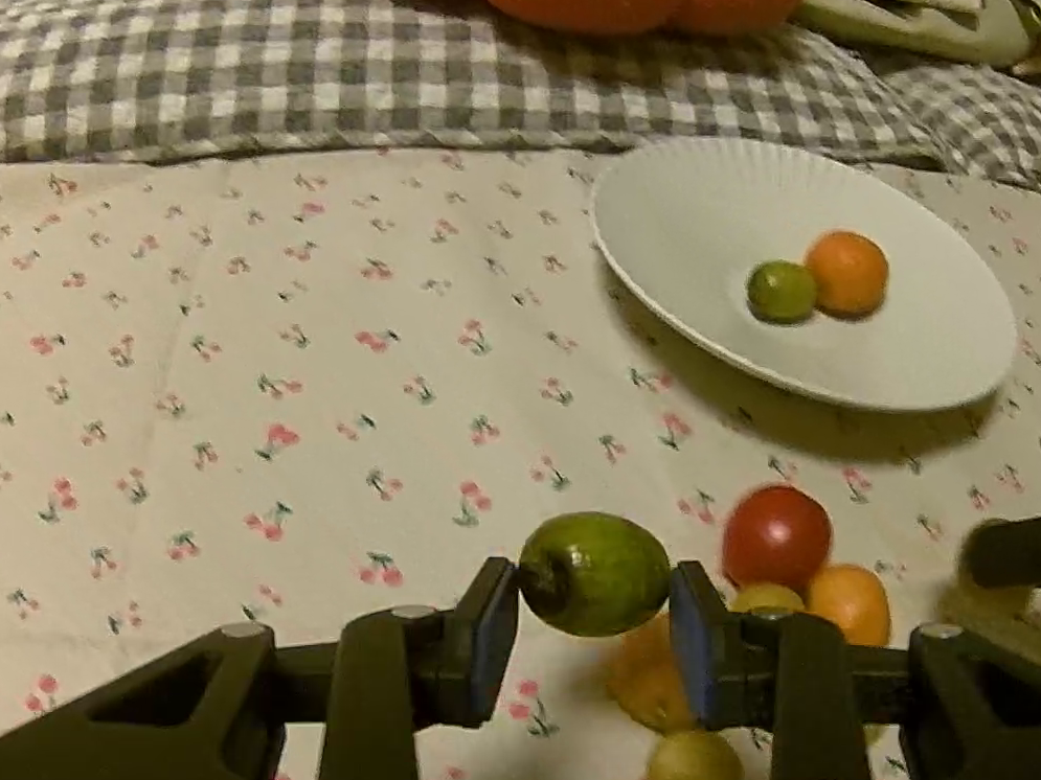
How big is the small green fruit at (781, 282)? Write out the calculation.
Real span ≈ 3.0 cm
Opposite edges: (781, 260), (781, 324)
Apparent span = 324 - 260 = 64 px
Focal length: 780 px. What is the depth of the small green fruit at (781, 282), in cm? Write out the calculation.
Distance from the camera = focal length · real span / apparent span = 780 · 3.0 / 64 = 36.6 cm
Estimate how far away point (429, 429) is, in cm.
28.6
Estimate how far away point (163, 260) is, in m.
0.33
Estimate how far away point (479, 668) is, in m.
0.11
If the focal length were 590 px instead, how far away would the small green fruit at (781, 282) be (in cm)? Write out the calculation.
Distance from the camera = focal length · real span / apparent span = 590 · 3.0 / 64 = 27.7 cm
